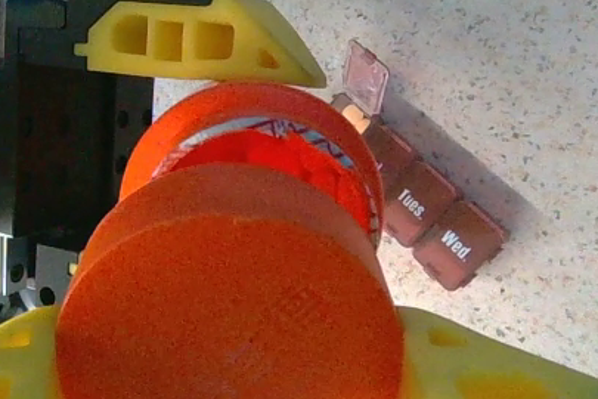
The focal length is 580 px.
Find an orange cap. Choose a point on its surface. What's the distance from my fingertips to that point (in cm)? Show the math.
Where the fingertips would meet: pixel (233, 344), depth ≈ 9.3 cm
Orange cap: pixel (231, 334), depth ≈ 8.0 cm
Forward = object depth - fingertip depth = 8.0 - 9.3 = -1.3 cm
Right of the fingertips ≈ -0.1 cm
Down from the fingertips ≈ -0.6 cm
Straight-line distance = sqrt(forward^2 + right^2 + down^2) = sqrt((-1.3)^2 + (-0.1)^2 + (-0.6)^2) = 1.4 cm
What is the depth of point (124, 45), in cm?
15.7
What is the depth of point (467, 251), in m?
0.275
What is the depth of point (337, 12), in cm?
34.7
